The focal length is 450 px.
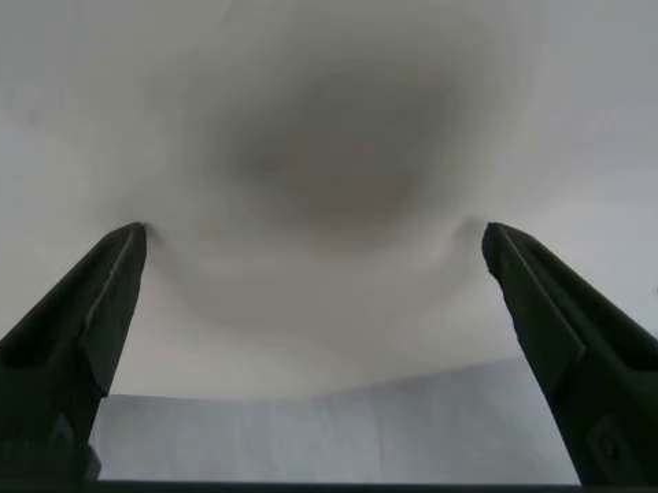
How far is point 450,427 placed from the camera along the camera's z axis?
611 millimetres

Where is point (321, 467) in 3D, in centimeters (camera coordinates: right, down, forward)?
(-1.2, 32.4, 65.7)

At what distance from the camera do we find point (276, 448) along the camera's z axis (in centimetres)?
69.2

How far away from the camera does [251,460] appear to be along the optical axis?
70.1 cm

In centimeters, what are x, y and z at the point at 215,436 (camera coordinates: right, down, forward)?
(-18.9, 31.8, 73.5)

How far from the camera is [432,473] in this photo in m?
0.604

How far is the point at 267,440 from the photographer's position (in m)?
0.700

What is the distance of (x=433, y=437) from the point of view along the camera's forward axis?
2.013 ft

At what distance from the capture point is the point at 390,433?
63.6cm

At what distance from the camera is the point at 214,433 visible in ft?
2.410

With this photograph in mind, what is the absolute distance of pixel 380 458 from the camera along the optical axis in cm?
63.1
